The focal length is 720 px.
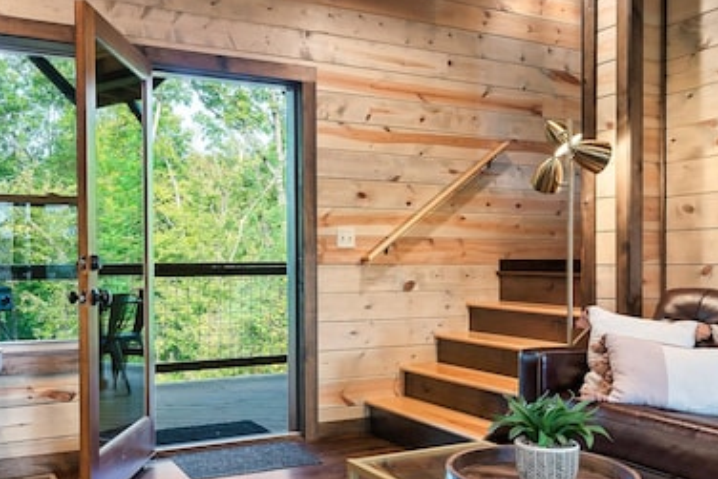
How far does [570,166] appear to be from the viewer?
381cm

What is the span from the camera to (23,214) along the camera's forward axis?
11.5 feet

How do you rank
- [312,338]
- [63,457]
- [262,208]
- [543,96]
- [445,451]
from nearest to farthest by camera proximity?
[445,451], [63,457], [312,338], [543,96], [262,208]

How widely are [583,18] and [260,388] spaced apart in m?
3.62

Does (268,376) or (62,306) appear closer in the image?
(62,306)

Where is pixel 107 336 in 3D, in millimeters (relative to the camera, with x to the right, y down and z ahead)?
(-1152, 446, 3231)

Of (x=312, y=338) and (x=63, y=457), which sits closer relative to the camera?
(x=63, y=457)

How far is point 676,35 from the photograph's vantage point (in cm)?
390

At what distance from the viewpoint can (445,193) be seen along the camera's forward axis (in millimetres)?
4478

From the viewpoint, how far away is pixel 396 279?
14.7 feet

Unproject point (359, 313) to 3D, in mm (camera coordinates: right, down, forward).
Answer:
(2, 452, 4355)

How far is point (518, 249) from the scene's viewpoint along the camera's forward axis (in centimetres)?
498

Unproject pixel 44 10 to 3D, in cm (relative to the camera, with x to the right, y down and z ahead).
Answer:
(-153, -111, 351)

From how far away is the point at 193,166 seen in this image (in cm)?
592

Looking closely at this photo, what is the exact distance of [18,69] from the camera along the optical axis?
11.7 ft

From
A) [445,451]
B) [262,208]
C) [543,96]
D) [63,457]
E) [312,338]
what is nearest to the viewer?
[445,451]

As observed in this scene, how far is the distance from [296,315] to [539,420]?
258 centimetres

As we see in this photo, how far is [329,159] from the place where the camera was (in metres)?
4.27

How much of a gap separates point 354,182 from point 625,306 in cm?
165

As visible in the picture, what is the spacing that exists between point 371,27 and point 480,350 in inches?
79.9

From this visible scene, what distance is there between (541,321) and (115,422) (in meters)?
2.41

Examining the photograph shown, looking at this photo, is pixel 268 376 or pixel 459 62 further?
pixel 268 376

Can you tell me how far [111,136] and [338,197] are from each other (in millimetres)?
1406
